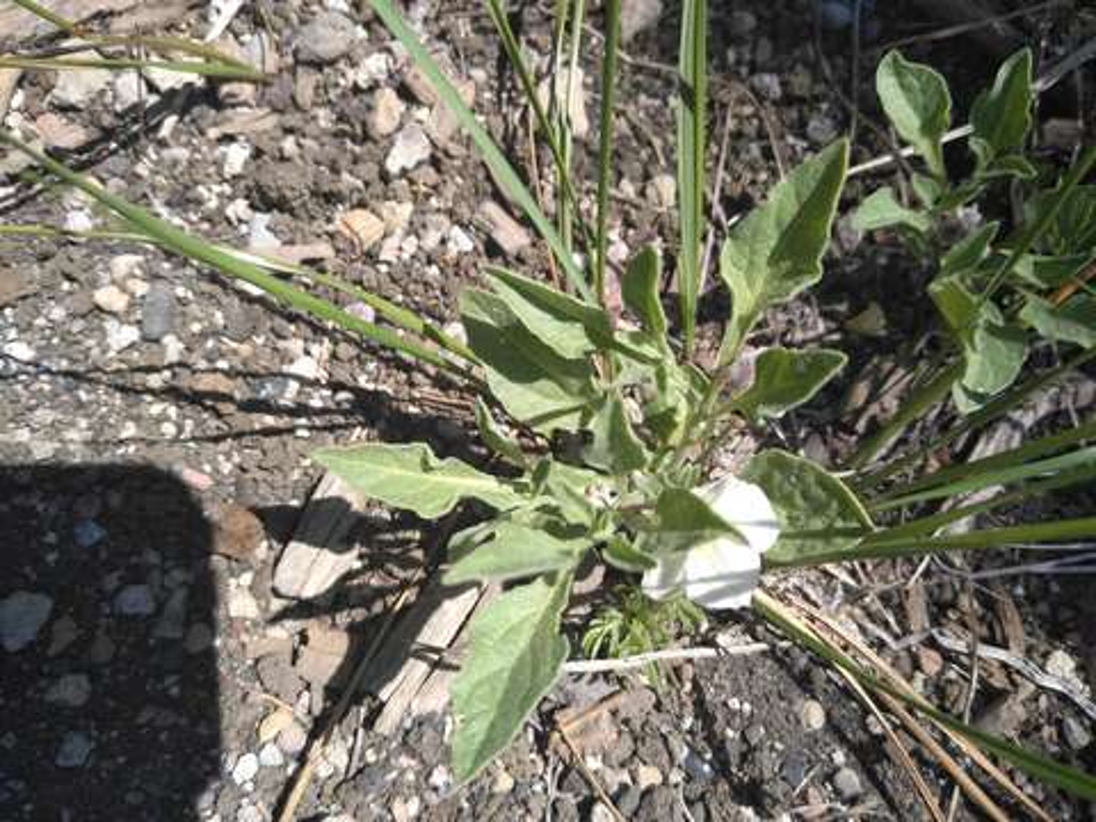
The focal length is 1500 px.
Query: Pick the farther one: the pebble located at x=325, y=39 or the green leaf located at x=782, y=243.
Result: the pebble
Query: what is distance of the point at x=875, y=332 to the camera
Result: 34.9 centimeters
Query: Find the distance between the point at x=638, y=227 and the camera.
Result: 35.4 centimeters
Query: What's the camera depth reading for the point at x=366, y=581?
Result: 31.6 centimeters
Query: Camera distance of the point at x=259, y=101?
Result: 34.9 centimeters
